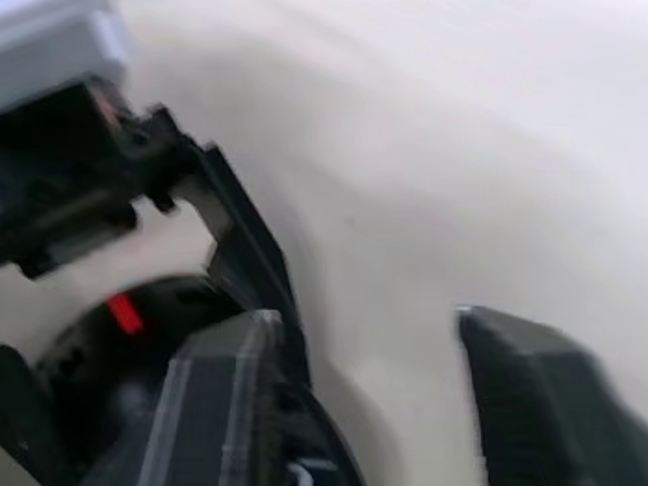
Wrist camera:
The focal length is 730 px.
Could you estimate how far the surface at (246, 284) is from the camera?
Somewhere near 20 centimeters.
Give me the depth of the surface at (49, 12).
Its depth is about 12 centimeters.
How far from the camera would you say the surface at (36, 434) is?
17 centimeters, roughly.
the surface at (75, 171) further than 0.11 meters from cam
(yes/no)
yes
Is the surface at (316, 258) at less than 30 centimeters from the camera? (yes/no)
yes
